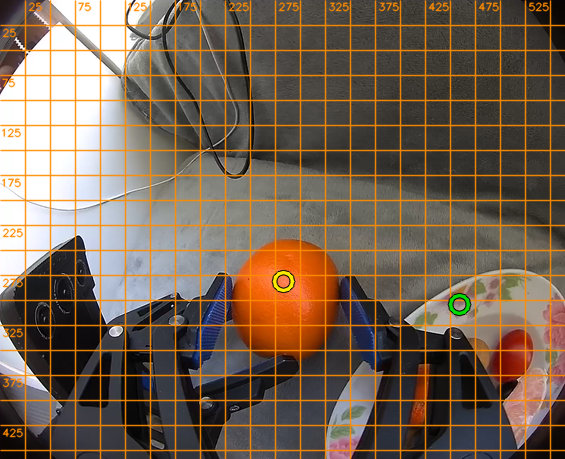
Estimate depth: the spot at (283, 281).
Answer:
Roughly 101 mm
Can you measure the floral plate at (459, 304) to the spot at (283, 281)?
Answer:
Roughly 89 mm
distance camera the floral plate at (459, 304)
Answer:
Roughly 73 mm
